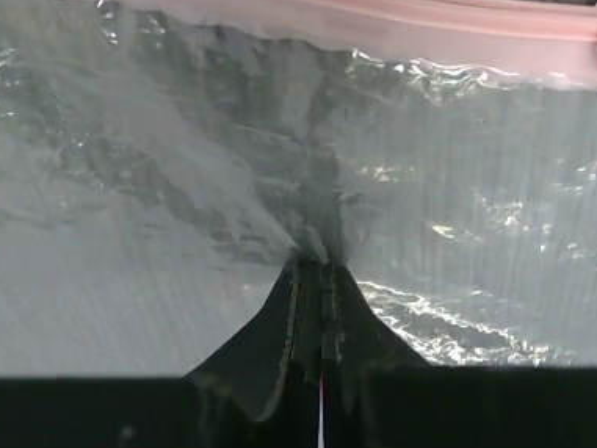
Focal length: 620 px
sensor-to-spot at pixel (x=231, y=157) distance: 12.8 centimetres
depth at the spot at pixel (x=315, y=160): 12.7 centimetres
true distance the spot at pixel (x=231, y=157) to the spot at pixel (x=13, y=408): 9.7 centimetres
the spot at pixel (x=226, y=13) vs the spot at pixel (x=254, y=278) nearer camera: the spot at pixel (x=226, y=13)
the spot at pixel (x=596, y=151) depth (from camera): 12.2 centimetres
